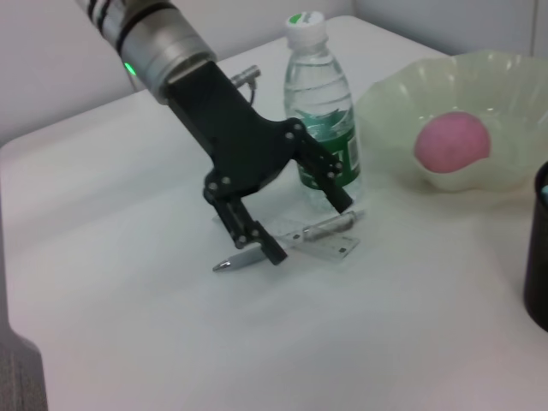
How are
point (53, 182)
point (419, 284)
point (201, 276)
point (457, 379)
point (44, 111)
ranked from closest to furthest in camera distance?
point (457, 379), point (419, 284), point (201, 276), point (53, 182), point (44, 111)

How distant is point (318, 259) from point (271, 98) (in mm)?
332

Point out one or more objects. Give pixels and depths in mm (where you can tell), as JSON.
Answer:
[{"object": "clear ruler", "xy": [333, 247]}, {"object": "silver pen", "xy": [235, 261], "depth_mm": 466}, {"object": "bottle", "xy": [321, 110], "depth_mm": 441}, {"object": "fruit plate", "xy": [514, 72], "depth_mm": 543}, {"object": "peach", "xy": [452, 142], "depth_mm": 464}]

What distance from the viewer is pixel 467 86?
1.879 feet

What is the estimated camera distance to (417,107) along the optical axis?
22.78 inches

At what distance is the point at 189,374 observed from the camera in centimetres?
39.0

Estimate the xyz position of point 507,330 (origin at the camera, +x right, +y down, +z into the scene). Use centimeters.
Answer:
(15.9, 8.6, 36.6)

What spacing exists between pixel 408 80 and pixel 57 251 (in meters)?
0.419

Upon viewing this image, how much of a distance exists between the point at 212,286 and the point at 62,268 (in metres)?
0.168

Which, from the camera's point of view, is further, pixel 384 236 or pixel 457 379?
pixel 384 236

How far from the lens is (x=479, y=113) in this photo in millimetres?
567

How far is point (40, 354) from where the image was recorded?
1.430 feet

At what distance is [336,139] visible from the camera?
0.453m

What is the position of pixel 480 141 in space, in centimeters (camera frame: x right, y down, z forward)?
(17.8, -5.8, 46.4)

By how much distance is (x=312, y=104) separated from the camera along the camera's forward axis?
0.440m

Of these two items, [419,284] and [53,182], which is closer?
[419,284]

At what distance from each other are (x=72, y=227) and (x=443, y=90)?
1.431 feet

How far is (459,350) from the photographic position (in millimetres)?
361
